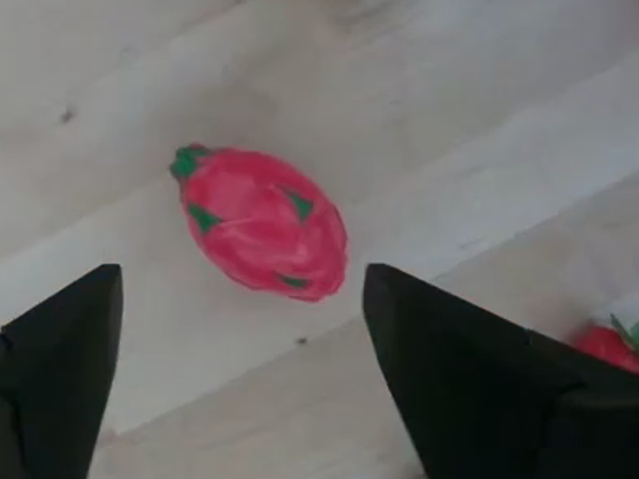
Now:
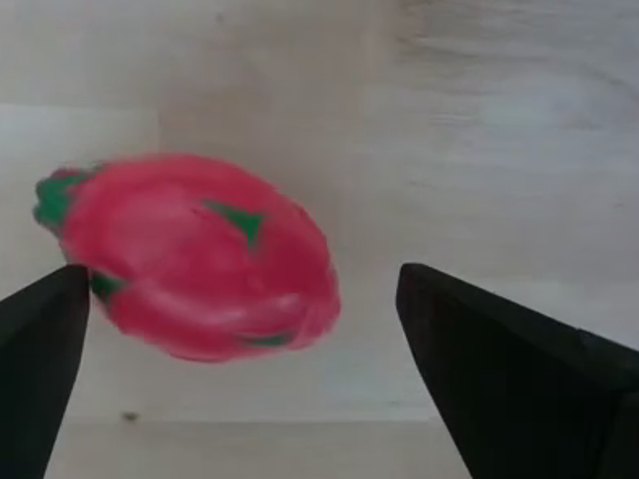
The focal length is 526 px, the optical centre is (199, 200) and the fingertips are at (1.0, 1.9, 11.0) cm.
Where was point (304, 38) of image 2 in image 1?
[281, 51]
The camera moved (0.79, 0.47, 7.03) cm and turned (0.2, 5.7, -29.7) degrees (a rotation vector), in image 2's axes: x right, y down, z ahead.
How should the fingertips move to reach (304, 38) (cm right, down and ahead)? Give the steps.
In image 1: (281, 51)
Lens distortion: small
Corrected for the turn = (281, 51) rotated by (-0.2, -5.7, 29.7) degrees = (291, 101)
Disparity in y = 101 - 38 = 63 px
Pixels from centre = 101 - 200 = -99 px
Depth = (focal length * move down - pixels from centre * move ahead) / disparity = (526 * 0.47 - (-99) * 7.03) / 63 = (247.22 - (-695.97)) / 63 = 943.19 / 63 = 15.0 cm
Right of the camera = (x - centre x) * depth / focal length = (304 - 199) * 15.0 / 526 = 3.0 cm
Down from the camera = (y - centre y) * depth / focal length = (38 - 200) * 15.0 / 526 = -4.6 cm
Offset = (right, down, depth) - fingertips = (3.0, -4.6, 15.0) - (1.0, 1.9, 11.0) = (2.0, -6.5, 4.0) cm
Is that point where the fingertips would close? no
